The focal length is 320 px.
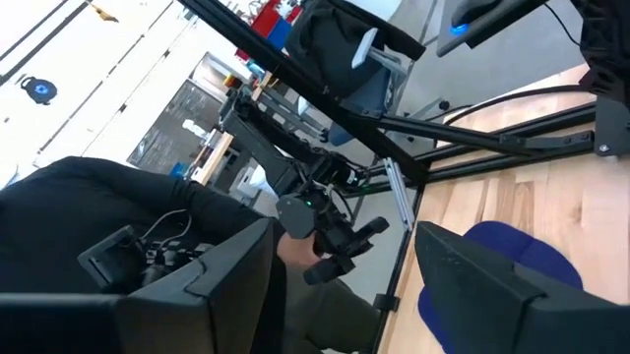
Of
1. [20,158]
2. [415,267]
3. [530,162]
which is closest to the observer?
[530,162]

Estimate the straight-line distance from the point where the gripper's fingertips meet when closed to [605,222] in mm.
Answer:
426

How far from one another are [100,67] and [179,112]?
41.69 inches

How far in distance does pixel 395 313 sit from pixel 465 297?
1.733 feet

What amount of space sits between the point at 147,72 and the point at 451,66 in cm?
379.7

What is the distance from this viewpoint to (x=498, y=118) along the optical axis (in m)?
0.588

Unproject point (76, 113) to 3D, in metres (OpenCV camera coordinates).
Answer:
(-2.895, -0.787, 3.829)

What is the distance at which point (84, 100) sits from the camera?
3.876 m

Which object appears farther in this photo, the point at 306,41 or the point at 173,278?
the point at 306,41

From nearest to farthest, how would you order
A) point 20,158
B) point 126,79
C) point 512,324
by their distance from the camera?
1. point 512,324
2. point 20,158
3. point 126,79

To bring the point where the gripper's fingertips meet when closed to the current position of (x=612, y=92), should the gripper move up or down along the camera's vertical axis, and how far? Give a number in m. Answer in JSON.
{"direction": "up", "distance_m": 0.111}

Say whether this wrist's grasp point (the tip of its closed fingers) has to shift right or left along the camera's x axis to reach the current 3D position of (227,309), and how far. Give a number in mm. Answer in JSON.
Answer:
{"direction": "left", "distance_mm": 29}

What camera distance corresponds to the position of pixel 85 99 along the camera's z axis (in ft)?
12.738

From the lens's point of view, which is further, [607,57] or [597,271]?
[597,271]

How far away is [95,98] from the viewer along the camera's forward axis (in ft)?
12.964

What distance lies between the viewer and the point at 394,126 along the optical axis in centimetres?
54.6

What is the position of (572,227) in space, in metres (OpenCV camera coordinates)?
(0.325, 0.062, 0.400)

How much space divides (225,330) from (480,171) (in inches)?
23.13

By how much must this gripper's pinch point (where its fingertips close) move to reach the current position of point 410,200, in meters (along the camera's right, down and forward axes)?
(0.187, 0.026, 0.550)

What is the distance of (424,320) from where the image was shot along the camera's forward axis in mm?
498

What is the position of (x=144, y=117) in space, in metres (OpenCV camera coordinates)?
(-2.265, -0.809, 4.203)

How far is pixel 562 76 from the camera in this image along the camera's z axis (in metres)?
0.529

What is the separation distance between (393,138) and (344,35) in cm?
145.4

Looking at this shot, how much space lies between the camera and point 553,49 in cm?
160.1

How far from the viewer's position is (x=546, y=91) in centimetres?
53.1

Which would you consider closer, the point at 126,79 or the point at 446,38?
the point at 446,38

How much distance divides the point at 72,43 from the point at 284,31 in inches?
103.05
